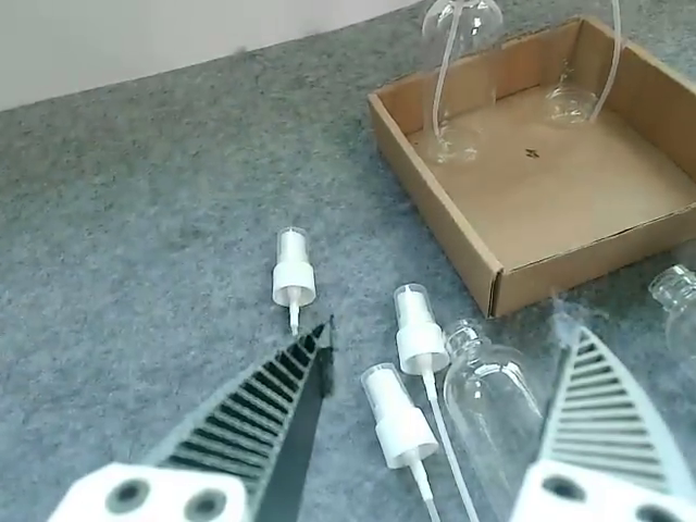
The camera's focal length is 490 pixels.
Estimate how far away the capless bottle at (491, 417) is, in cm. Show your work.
Real size ≈ 3.8 cm
Edge pixels: (456, 429), (537, 402)
Size in the image = √((537 - 456)² + (429 - 402)²) = 85 px
Depth = focal length × real size / size in the image = 490 × 3.8 / 85 = 21.9 cm
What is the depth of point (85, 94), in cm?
43.1
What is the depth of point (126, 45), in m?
0.415
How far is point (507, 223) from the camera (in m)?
0.279
